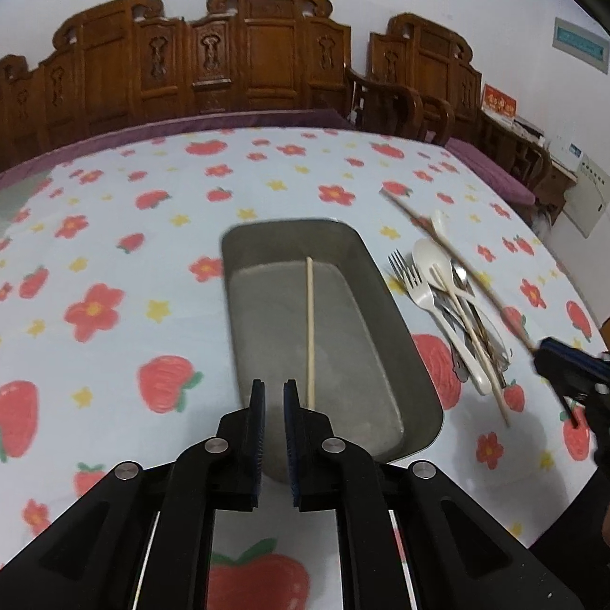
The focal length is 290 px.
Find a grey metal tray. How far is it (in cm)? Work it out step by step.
Position in the image: (370, 354)
Edges: (233, 359), (405, 324)
Apparent size = √((405 - 233)² + (359 - 324)²) = 176 px
True size ≈ 13.5 cm
Distance = focal length · true size / apparent size = 290 · 13.5 / 176 = 22.2 cm
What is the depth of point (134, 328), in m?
0.24
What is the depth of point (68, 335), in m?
0.23
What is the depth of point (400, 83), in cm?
94.7
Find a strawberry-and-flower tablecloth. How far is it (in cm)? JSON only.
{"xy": [95, 260], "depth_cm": 29.2}
